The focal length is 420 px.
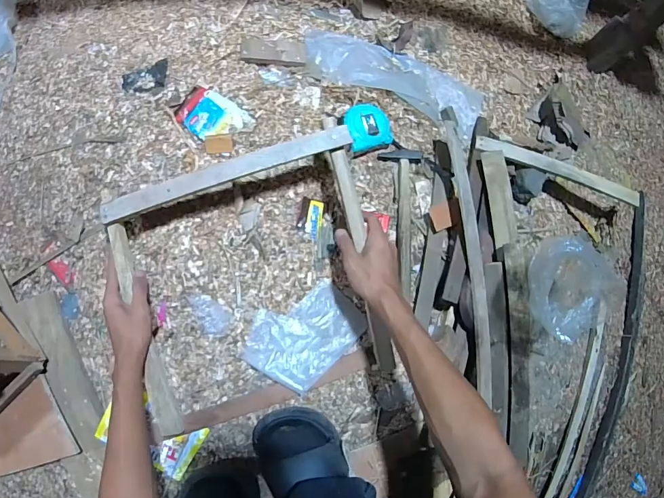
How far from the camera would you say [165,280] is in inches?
22.22

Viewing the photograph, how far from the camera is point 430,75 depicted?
2.343ft

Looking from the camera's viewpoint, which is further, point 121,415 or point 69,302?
point 69,302

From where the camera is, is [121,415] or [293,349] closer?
[121,415]

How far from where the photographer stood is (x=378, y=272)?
0.512m

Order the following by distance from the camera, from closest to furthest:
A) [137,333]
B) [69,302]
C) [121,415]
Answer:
[121,415]
[137,333]
[69,302]

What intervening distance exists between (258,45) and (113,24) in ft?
0.905

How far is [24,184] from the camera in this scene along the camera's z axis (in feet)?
1.785

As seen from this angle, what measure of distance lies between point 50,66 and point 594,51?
3.590ft

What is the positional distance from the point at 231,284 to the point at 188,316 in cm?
7.8

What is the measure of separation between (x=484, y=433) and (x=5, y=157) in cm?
79.6

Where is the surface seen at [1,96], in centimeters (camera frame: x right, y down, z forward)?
(-57.7, -27.8, 53.5)

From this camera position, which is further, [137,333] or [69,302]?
[69,302]

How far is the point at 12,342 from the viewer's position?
1.380 feet

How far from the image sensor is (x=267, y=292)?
0.601 metres

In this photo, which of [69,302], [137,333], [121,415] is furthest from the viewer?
[69,302]

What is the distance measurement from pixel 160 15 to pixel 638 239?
1.064 metres

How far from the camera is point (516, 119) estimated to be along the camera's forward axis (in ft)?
2.395

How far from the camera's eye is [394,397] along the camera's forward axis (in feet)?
2.015

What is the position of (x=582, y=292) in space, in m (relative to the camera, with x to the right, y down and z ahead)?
(0.461, 0.078, 0.663)

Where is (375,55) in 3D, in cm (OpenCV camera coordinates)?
(8.6, -34.1, 68.8)

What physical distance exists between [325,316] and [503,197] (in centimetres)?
33.7

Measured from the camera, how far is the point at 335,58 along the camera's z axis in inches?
26.73
